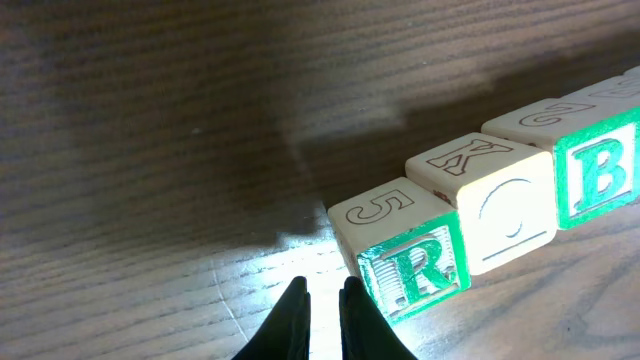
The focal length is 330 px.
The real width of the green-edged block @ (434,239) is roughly 1.1 inches.
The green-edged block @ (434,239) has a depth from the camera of 3.3 inches.
